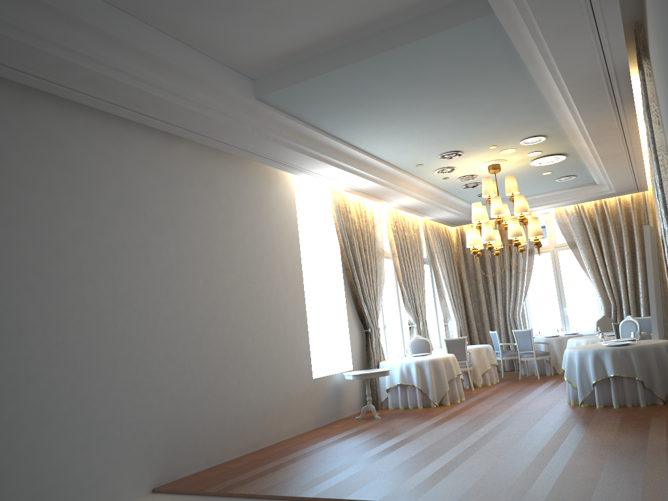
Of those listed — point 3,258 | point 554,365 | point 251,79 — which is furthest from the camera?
point 554,365

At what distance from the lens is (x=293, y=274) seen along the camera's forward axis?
931 cm

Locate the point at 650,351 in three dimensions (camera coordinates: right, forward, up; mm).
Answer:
(4476, 8192, -1436)

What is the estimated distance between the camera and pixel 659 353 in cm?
825

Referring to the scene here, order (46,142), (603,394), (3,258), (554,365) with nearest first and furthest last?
(3,258)
(46,142)
(603,394)
(554,365)

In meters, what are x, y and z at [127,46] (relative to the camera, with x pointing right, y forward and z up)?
(-1.92, 5.37, 1.89)

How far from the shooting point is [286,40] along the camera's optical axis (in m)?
6.14

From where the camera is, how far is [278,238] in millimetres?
9097

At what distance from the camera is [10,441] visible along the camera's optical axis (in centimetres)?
501

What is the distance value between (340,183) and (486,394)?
16.1ft

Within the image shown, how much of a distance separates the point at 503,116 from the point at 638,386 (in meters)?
4.28

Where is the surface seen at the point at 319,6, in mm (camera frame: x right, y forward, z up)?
(-135, 5562, 2349)

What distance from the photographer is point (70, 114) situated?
240 inches

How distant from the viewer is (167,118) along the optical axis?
6.60 m

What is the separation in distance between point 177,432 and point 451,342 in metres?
6.81

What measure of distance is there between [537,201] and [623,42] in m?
8.92

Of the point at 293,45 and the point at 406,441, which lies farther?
the point at 406,441

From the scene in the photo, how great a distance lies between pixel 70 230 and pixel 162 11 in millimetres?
2343

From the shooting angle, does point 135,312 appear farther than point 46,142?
Yes

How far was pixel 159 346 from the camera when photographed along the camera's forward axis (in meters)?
6.64

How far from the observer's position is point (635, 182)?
1284 centimetres

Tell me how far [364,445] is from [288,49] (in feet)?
16.0

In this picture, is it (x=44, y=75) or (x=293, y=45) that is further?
(x=293, y=45)
